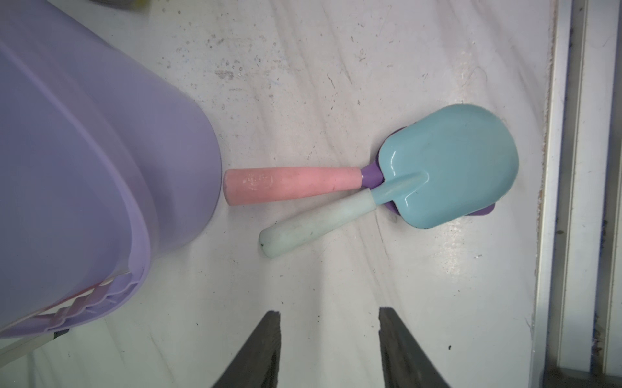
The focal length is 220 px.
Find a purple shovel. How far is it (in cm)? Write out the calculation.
Pixel: (293, 184)
Edges: (223, 188), (382, 172)
Apparent span = sqrt((382 - 223)^2 + (188 - 172)^2) = 160 px
Actual span: about 11.4 cm
Distance = focal length * actual span / apparent span = 220 * 11.4 / 160 = 15.7 cm
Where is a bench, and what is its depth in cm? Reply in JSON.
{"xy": [336, 83], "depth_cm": 18.7}
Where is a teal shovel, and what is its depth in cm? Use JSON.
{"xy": [447, 167], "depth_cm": 15.3}
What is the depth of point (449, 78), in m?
0.174
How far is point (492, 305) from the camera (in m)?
0.175
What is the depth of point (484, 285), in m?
0.176
